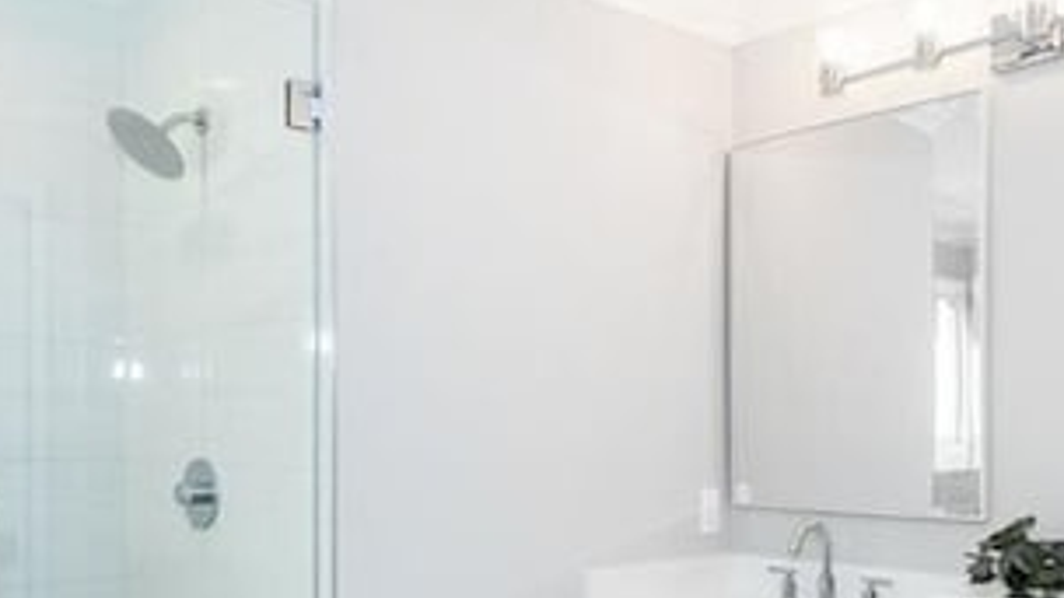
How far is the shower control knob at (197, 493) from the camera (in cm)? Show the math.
Endpoints: (192, 458), (201, 532)
Physical size ≈ 16.8 cm
Apparent size = √((201 - 192)² + (532 - 458)²) = 75 px
Focal length ≈ 1100 px
Depth = focal length · physical size / apparent size = 1100 · 16.8 / 75 = 246.4 cm
